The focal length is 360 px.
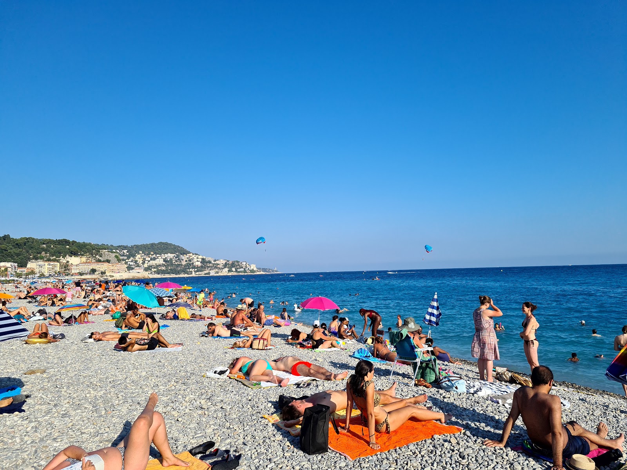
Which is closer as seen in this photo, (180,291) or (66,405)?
(66,405)

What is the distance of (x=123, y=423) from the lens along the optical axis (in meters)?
5.47

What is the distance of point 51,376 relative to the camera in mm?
7855

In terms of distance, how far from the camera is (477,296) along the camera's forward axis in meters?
40.8

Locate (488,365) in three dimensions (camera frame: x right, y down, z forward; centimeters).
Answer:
(382, 286, 797)

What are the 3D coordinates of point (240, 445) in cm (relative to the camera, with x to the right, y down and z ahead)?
(-97, 278, 480)

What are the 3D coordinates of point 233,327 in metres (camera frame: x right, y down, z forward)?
(-3.58, 4.16, 16.33)

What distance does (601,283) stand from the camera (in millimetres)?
55469

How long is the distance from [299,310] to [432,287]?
36.6 meters

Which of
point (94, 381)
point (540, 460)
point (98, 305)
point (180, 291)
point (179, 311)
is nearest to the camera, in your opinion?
point (540, 460)

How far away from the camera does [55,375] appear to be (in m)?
7.92

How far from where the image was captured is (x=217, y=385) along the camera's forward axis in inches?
291

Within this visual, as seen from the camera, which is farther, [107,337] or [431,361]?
[107,337]

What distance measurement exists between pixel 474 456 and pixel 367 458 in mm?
1293

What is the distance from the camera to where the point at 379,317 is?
14.8m

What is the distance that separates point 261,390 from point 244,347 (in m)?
5.09

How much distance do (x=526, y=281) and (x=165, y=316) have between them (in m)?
68.1

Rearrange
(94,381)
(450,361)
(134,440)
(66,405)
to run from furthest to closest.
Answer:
1. (450,361)
2. (94,381)
3. (66,405)
4. (134,440)

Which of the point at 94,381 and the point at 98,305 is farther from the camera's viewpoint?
the point at 98,305

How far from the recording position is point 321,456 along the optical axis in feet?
14.8

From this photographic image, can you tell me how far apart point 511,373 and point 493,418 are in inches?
119

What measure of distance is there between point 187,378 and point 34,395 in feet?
8.69

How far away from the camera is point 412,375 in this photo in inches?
342
